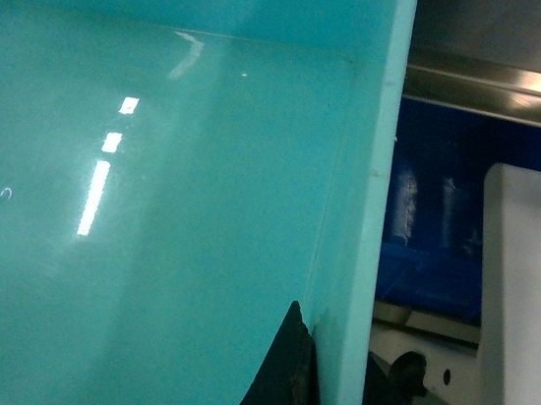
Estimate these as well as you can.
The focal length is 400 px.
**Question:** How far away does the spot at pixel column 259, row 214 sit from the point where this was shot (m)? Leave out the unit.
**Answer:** 0.174

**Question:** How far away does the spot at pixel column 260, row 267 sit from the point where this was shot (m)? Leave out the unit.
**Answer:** 0.168

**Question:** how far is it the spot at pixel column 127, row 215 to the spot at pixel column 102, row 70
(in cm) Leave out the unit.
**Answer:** 7.9

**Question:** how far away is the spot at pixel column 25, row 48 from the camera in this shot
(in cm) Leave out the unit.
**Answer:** 20.7

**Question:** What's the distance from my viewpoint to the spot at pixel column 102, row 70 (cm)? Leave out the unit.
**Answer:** 20.1

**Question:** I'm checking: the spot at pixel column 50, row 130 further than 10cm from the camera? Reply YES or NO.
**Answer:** YES

